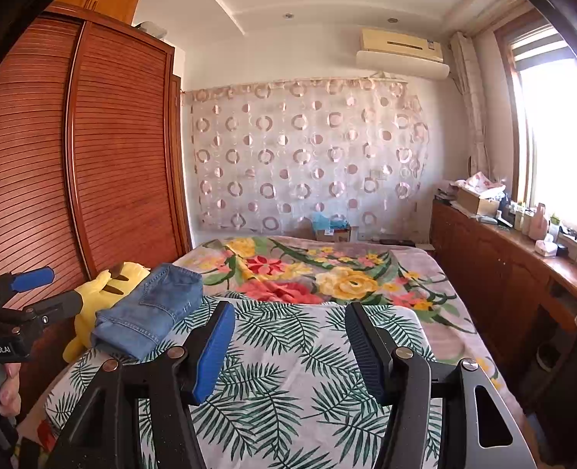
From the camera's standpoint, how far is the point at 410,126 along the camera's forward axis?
1534 millimetres

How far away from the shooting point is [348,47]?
1.409 m

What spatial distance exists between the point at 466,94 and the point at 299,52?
1.459 m

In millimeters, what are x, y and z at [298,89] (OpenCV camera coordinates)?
(72, -1057, 1498)

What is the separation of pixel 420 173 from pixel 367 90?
771 millimetres

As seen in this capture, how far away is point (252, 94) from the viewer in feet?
4.953

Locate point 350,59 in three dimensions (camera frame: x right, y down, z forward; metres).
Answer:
(0.477, -1.375, 1.440)

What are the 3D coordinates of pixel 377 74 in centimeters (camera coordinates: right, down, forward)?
(69.5, -127.6, 145.9)

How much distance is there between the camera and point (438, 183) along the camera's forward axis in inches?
64.88

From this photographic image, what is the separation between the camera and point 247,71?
58.68 inches

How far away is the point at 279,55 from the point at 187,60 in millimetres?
766

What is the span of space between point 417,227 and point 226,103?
1.798m

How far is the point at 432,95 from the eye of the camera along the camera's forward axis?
4.716ft

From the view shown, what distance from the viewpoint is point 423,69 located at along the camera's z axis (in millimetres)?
1291

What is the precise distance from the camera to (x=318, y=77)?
1.491 meters

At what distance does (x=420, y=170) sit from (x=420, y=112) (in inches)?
19.06

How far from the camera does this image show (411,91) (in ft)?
4.744

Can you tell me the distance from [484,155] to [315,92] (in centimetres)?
148.0
